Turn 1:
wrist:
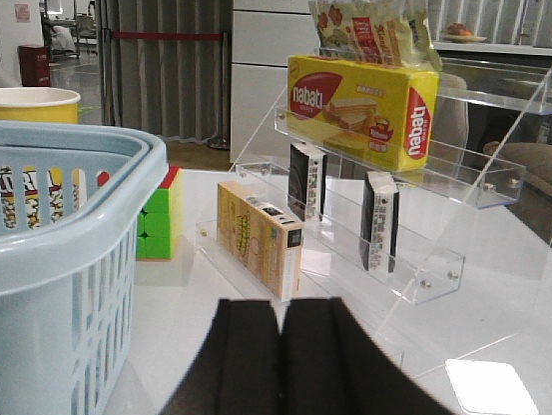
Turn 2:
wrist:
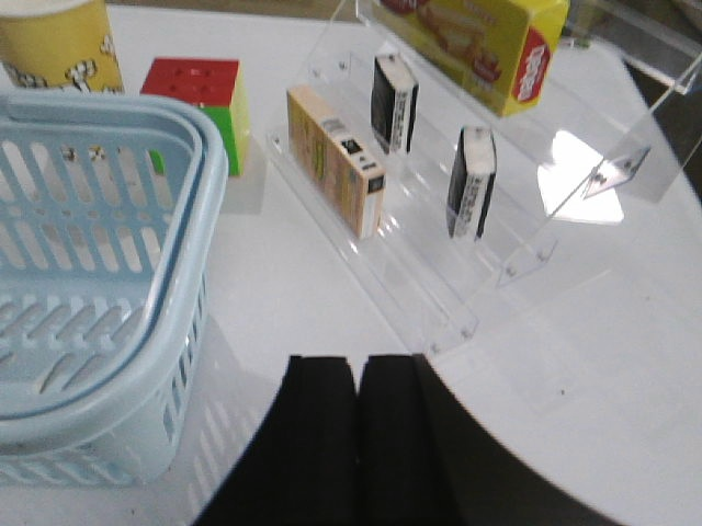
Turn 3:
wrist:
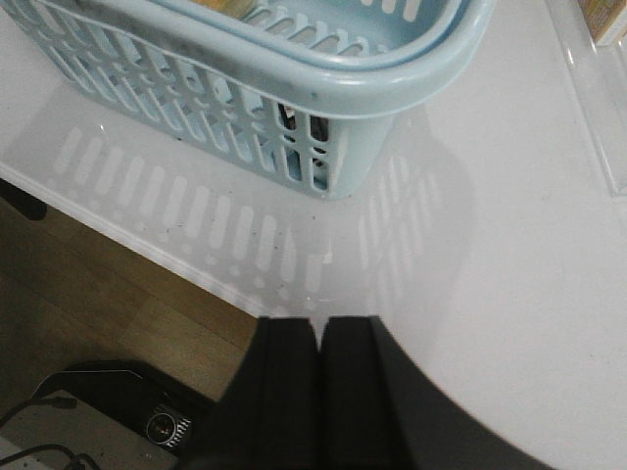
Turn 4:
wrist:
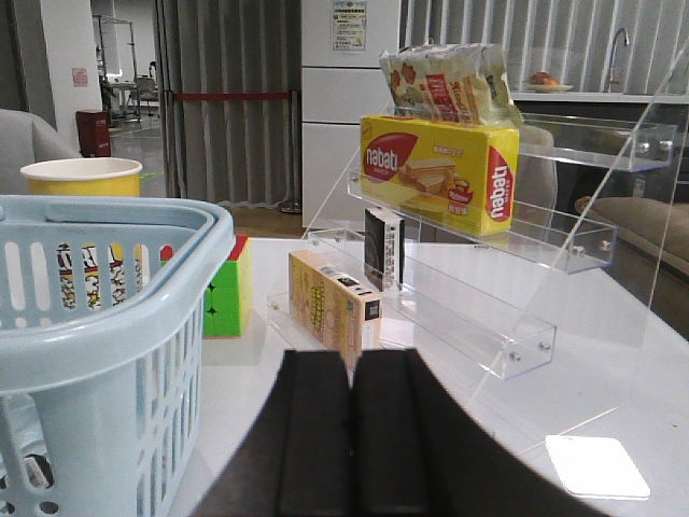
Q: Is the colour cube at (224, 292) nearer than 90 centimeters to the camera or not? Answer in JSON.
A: {"result": true}
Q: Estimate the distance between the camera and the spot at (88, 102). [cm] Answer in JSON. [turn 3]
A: {"result_cm": 39.7}
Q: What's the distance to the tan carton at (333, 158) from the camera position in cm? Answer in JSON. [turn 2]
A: {"result_cm": 49.7}
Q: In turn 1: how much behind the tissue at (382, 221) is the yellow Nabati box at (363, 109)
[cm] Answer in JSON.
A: {"result_cm": 7.9}
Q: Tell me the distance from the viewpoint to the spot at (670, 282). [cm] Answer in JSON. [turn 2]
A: {"result_cm": 51.2}
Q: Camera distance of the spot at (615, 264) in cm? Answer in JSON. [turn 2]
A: {"result_cm": 52.3}
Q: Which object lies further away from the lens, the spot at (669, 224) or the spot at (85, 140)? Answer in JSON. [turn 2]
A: {"result": "spot at (669, 224)"}
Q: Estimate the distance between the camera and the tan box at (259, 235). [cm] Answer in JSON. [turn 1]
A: {"result_cm": 51.4}
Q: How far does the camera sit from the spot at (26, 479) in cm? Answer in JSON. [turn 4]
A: {"result_cm": 23.1}
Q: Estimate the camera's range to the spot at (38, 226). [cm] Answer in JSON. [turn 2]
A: {"result_cm": 41.4}
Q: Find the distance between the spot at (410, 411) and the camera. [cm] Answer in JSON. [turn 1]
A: {"result_cm": 7.6}
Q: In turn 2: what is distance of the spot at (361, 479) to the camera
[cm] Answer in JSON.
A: {"result_cm": 8.4}
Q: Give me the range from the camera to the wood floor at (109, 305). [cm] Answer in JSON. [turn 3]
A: {"result_cm": 115.3}
